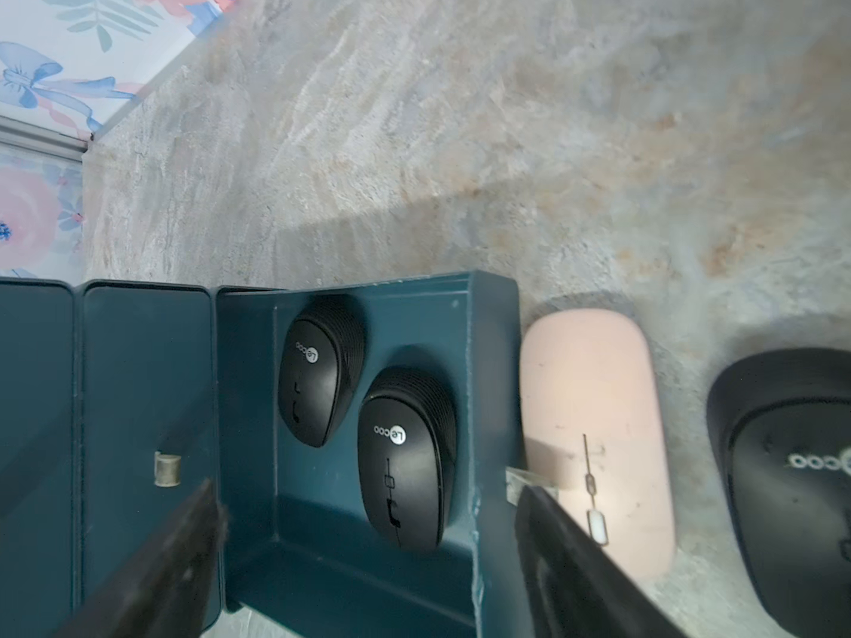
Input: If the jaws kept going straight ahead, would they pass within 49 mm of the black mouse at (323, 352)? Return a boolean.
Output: false
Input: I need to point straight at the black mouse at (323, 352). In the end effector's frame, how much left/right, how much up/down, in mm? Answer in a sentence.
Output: Move 36 mm left and 72 mm down.
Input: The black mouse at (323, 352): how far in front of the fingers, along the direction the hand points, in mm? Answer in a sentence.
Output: It's 157 mm.
